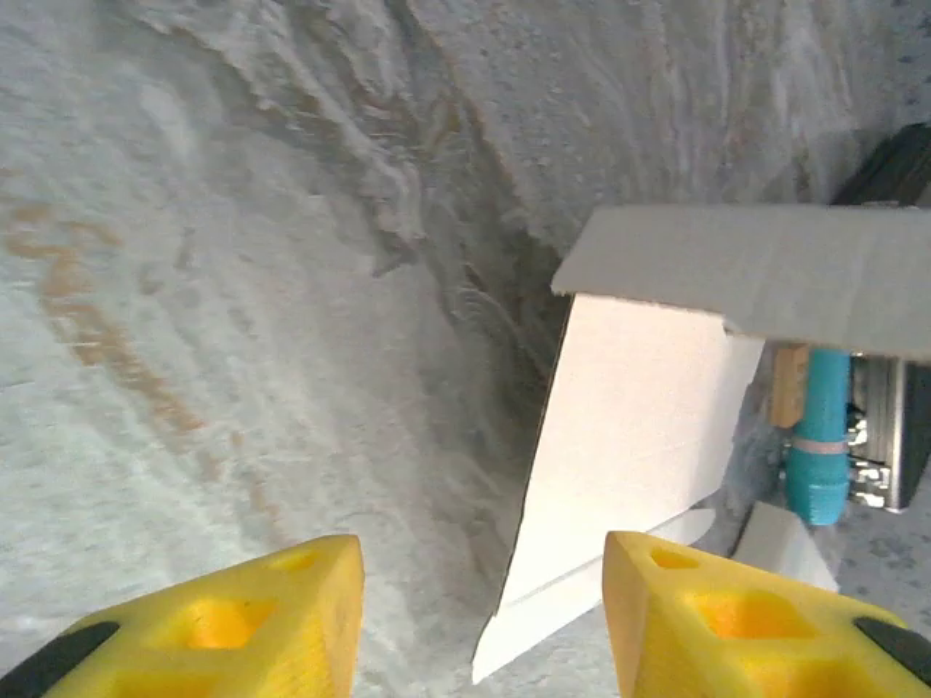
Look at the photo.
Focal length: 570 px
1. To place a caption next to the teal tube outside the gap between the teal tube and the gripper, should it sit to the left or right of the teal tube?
right
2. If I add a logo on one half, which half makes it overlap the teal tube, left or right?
right
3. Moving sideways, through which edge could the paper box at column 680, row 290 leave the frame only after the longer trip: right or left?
left
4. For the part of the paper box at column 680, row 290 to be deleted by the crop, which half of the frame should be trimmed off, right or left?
right
